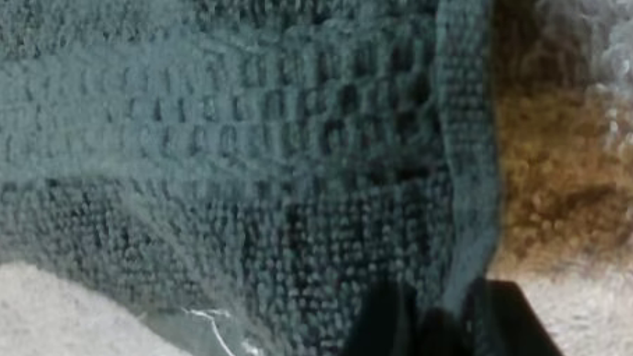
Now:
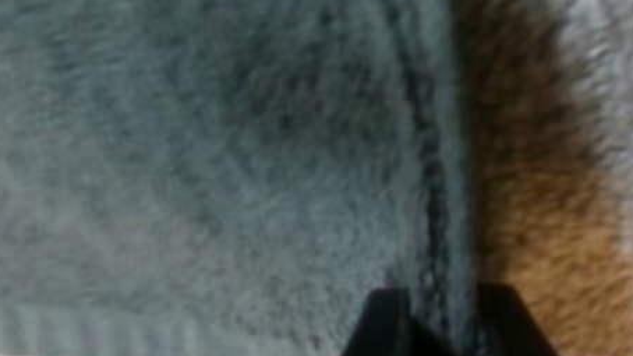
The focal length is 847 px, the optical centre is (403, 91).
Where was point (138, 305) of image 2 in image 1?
out of view
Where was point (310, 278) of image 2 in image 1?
out of view
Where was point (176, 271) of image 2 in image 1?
out of view
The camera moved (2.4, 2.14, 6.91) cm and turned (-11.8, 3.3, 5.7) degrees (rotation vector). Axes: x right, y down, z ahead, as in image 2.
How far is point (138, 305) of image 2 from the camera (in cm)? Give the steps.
Match in image 1: out of view, so can't triangulate
Estimated depth ≈ 18.5 cm
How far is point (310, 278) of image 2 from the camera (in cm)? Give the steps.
Match in image 1: out of view, so can't triangulate
Estimated depth ≈ 15.2 cm
